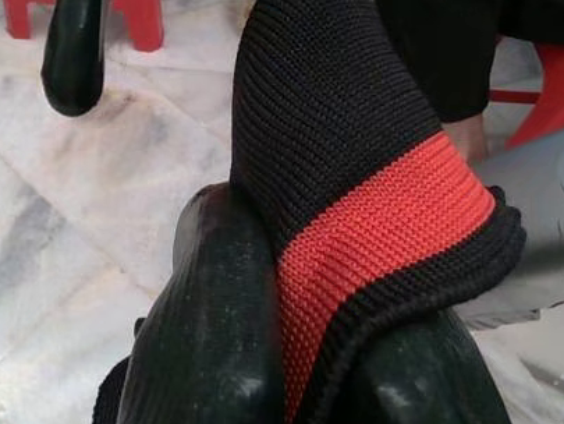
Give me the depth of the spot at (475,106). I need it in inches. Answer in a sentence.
Seen from the camera, the spot at (475,106) lies at a depth of 30.4 in.
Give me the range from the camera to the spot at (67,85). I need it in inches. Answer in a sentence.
The camera is separated from the spot at (67,85) by 5.5 in.
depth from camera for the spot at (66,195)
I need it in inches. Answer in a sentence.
From the lens, the spot at (66,195) is about 38.6 in away.
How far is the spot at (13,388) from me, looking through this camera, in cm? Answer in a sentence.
The spot at (13,388) is at a depth of 80.0 cm.
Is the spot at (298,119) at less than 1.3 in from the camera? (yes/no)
no
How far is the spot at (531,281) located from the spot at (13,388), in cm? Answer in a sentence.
A straight line from the spot at (531,281) to the spot at (13,388) would be 75.7 cm long.
